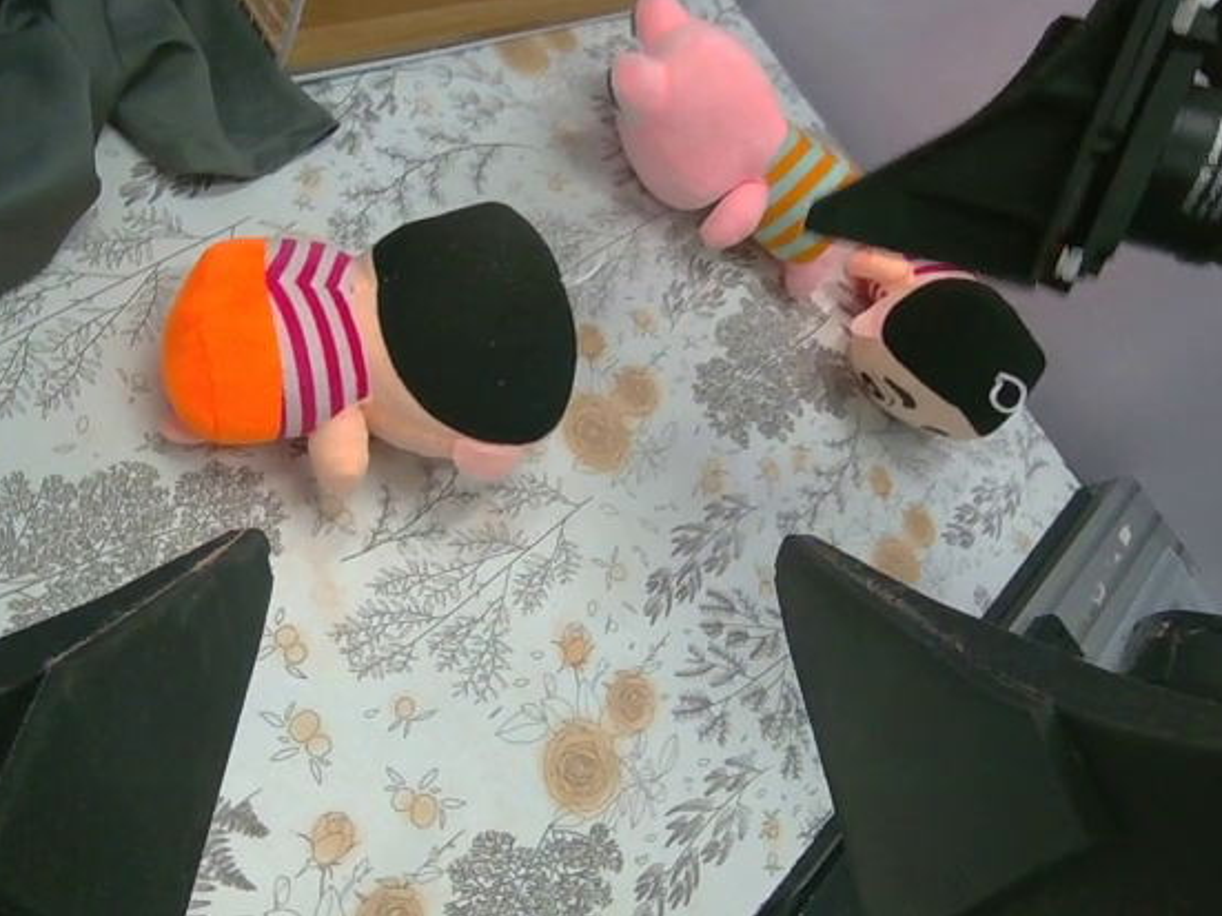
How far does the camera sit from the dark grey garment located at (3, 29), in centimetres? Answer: 38.0 cm from the camera.
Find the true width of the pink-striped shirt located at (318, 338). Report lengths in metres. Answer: roughly 0.031 m
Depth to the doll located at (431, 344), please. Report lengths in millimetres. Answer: The camera is 349 mm from the doll located at (431, 344).
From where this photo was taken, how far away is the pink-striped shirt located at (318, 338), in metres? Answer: The pink-striped shirt located at (318, 338) sits about 0.336 m away.
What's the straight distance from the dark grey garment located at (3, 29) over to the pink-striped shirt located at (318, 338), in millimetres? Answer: ~212 mm
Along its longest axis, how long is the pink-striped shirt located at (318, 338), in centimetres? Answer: I make the pink-striped shirt located at (318, 338) about 7.7 cm.
